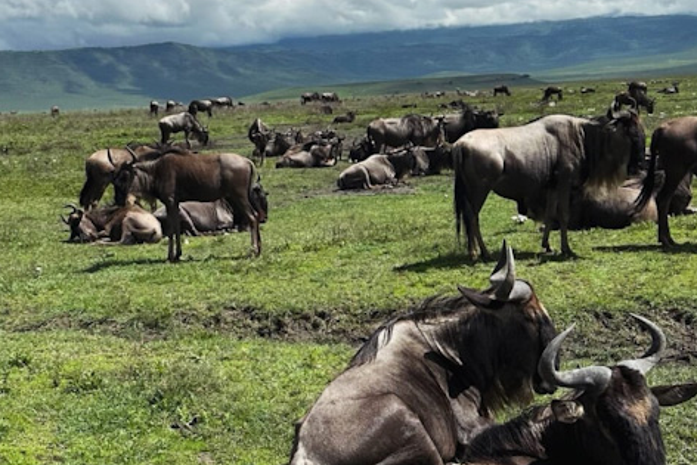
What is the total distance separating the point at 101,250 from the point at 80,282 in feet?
11.9

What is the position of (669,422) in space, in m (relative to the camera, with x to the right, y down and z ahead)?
(2.88, 1.71, 7.40)

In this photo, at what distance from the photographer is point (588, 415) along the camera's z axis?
4995mm

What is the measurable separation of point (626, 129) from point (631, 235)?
2.39 meters

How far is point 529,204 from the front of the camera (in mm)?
14191

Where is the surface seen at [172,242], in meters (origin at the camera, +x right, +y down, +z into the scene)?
(-3.33, 0.20, 15.55)

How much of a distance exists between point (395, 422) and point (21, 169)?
27158mm

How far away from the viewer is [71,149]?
122 ft

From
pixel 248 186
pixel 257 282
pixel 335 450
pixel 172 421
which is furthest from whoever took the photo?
pixel 248 186

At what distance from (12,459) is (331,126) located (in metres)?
44.7

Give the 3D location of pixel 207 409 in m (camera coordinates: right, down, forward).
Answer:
(-1.37, 1.72, 7.99)

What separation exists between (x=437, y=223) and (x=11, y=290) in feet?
28.0

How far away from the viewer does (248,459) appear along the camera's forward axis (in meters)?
7.01

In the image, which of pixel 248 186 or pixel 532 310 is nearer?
pixel 532 310

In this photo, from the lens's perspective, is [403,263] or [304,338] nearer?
[304,338]

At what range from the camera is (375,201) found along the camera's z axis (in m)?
22.6

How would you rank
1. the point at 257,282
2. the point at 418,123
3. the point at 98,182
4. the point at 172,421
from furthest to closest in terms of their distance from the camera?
1. the point at 418,123
2. the point at 98,182
3. the point at 257,282
4. the point at 172,421

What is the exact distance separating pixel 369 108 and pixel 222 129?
940 inches

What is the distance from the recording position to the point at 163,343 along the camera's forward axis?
10544 millimetres

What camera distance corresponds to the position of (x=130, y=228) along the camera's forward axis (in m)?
18.2

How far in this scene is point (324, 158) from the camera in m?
32.4

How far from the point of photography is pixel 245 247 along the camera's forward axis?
16.7 m

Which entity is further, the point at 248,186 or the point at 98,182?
the point at 98,182
